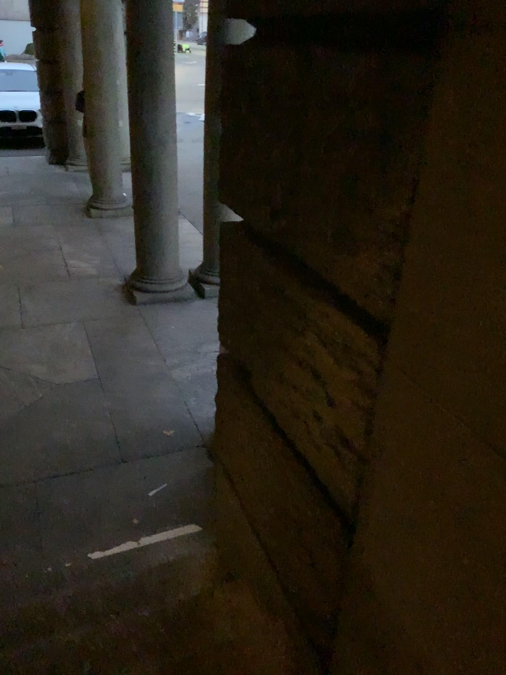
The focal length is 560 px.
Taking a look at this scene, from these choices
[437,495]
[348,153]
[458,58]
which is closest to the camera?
[458,58]

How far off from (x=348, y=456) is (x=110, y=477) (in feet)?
7.45

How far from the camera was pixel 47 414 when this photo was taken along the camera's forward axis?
3.68 m

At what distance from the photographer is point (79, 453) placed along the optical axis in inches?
132

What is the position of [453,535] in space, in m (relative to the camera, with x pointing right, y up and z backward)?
(0.31, -0.32, -0.87)

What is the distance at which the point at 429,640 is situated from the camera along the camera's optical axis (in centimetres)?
96

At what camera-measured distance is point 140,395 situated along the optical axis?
3.92 meters

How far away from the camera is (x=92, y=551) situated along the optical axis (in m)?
2.57

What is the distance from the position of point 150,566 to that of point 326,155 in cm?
189

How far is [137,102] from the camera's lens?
15.6 ft

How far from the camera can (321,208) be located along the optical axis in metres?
1.20

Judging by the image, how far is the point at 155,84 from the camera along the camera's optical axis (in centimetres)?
472

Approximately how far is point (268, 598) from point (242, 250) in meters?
1.18

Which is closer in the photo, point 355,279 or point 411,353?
point 411,353

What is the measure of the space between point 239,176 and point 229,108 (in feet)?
0.66

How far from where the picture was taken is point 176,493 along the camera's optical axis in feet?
10.0

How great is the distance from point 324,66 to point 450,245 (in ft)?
1.79

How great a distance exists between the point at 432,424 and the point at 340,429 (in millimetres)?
391

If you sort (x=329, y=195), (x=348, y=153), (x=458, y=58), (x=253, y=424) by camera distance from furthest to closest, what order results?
1. (x=253, y=424)
2. (x=329, y=195)
3. (x=348, y=153)
4. (x=458, y=58)

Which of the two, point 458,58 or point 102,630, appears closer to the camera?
point 458,58

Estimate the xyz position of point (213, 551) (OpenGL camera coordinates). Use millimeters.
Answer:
(-161, -922, -2330)

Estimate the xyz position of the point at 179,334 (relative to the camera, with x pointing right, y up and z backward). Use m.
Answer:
(-0.62, -0.04, -4.72)

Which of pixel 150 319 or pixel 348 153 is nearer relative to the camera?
pixel 348 153
